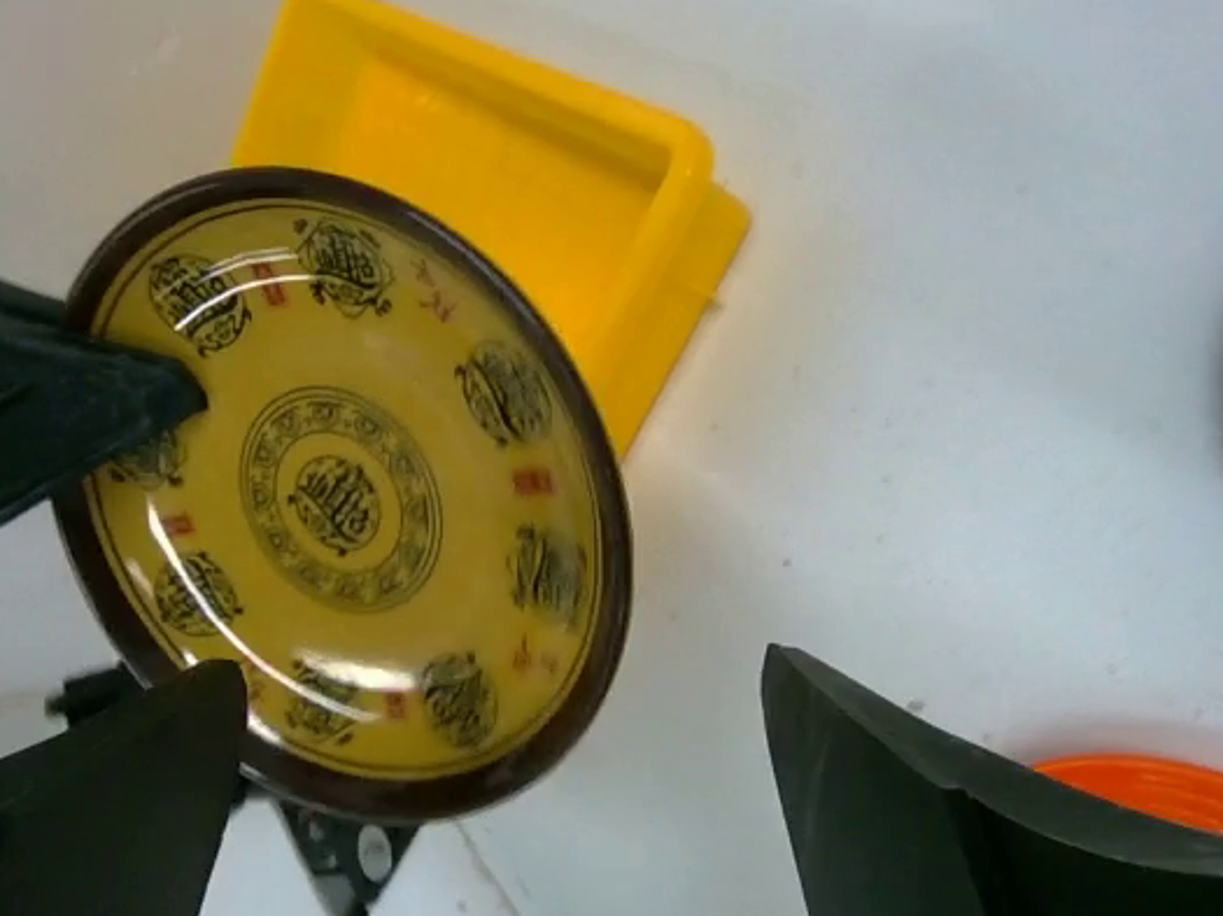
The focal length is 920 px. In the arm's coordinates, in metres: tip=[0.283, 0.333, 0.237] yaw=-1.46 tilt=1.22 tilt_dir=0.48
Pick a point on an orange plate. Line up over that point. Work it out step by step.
Orange plate: at (1186, 793)
Going straight down, the gripper lands at: (982, 698)
Gap right in the picture ≈ 0.054 m
Gap up in the picture ≈ -0.027 m
Picture right, in the arm's axes = (cos(yaw), sin(yaw)) = (cos(-1.46), sin(-1.46)) = (0.111, -0.994)
Picture up, in the arm's axes = (-sin(yaw), cos(yaw)) = (0.994, 0.111)
Move = gap right × picture right + gap up × picture up = 0.054 × (0.111, -0.994) + (-0.027) × (0.994, 0.111) = (-0.021, -0.057) m
New position = tip + move = (0.283, 0.333) + (-0.021, -0.057) = (0.262, 0.276) m
Distance to move = √((-0.021)² + (-0.057)²) = 0.061 m
Lined up to begin with (within 0.02 m)? 0.061 ≥ 0.02, so no
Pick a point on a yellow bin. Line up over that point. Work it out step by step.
Yellow bin: at (581, 185)
Going straight down, the gripper lands at: (982, 698)
Gap right in the picture ≈ -0.156 m
Gap up in the picture ≈ 0.248 m
Picture right, in the arm's axes = (cos(yaw), sin(yaw)) = (cos(-1.46), sin(-1.46)) = (0.111, -0.994)
Picture up, in the arm's axes = (-sin(yaw), cos(yaw)) = (0.994, 0.111)
Move = gap right × picture right + gap up × picture up = -0.156 × (0.111, -0.994) + 0.248 × (0.994, 0.111) = (0.229, 0.183) m
New position = tip + move = (0.283, 0.333) + (0.229, 0.183) = (0.512, 0.516) m
Distance to move = √(0.229² + 0.183²) = 0.293 m
Lined up to begin with (within 0.02 m)? 0.293 ≥ 0.02, so no
